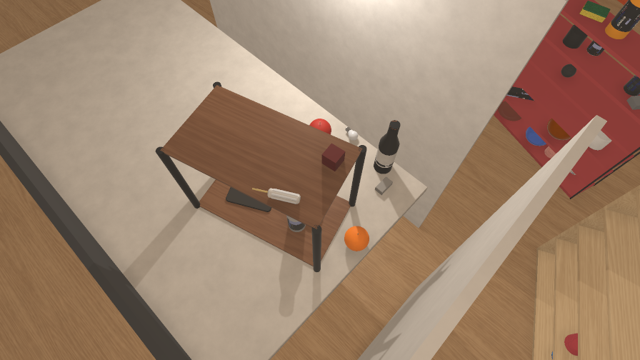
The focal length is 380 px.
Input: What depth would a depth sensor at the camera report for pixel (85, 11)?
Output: I'd estimate 63.5 in.
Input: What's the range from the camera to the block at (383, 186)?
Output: Its depth is about 47.3 in.
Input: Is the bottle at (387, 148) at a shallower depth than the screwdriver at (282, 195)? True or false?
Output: false
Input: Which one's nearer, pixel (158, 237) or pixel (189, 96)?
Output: Going with pixel (158, 237).
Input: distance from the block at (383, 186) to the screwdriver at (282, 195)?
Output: 18.5 in or so.
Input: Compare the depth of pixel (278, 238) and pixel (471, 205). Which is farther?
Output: I'd go with pixel (471, 205).
